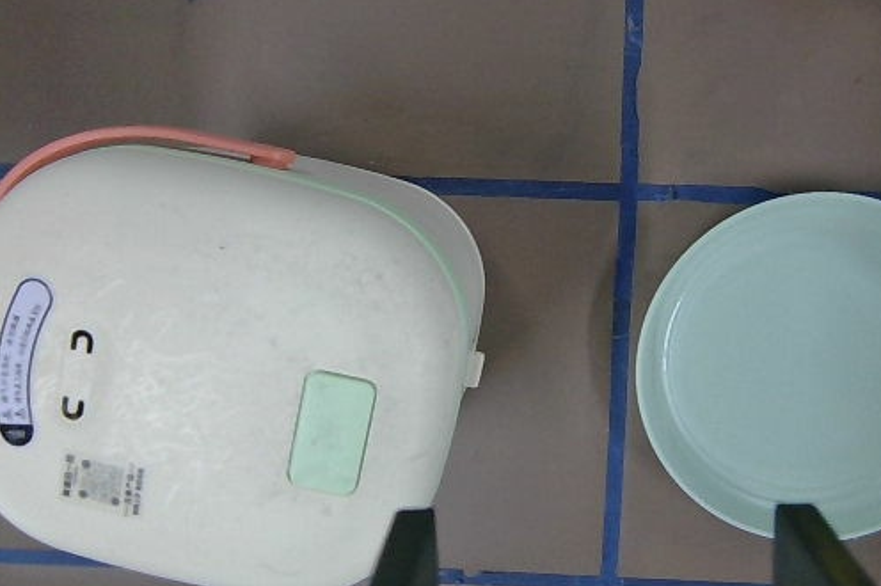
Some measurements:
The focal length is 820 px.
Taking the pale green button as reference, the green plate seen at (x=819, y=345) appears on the right side in the photo.
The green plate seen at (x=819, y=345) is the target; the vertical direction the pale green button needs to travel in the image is up.
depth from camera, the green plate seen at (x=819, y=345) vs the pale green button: farther
